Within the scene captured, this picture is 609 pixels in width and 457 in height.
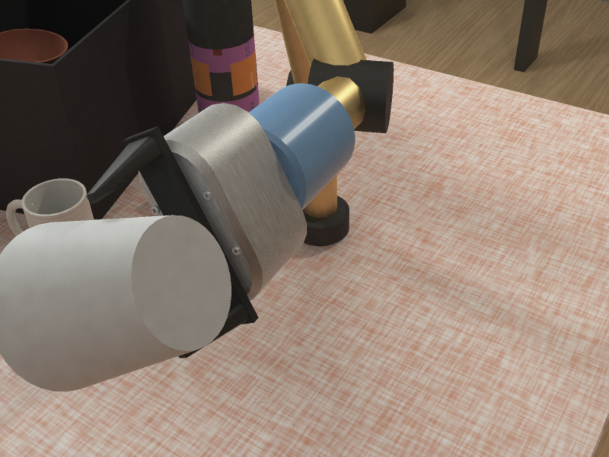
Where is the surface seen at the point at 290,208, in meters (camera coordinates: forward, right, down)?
(0.432, -0.008, -0.012)

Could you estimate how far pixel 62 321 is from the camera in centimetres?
32.5

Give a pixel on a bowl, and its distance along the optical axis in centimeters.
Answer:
(32, 46), 110.6 centimeters

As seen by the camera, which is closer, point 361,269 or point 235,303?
point 235,303

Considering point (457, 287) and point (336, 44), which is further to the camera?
point (457, 287)

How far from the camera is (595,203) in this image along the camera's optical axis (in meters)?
0.937

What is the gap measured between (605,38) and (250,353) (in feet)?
7.924

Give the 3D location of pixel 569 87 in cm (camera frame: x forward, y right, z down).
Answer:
(244.4, 87.2, -46.2)

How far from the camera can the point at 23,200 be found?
81.2 cm

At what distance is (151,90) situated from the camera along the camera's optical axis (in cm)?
102.2

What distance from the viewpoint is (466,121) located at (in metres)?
1.099

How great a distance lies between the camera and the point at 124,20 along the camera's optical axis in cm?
92.3

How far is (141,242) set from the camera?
0.314 metres

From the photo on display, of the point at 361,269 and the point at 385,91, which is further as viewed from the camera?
the point at 361,269

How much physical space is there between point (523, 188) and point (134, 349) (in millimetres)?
746

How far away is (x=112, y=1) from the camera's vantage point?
1.187 meters

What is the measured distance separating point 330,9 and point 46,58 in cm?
69.1

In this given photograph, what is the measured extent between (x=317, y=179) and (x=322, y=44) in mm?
143
